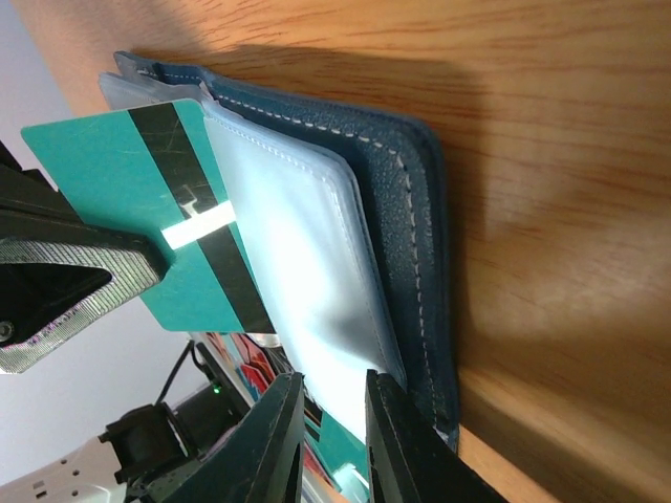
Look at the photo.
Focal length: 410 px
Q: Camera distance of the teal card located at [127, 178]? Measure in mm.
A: Looks like 114 millimeters.
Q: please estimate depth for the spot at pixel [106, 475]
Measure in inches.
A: That's 16.2 inches.
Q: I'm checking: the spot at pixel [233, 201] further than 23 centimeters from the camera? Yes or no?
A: No
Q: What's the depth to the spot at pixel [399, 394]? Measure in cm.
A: Somewhere near 7.8 centimeters.
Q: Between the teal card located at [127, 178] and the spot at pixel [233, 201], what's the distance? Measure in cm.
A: About 3.0 centimeters.
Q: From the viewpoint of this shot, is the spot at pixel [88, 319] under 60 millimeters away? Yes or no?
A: No
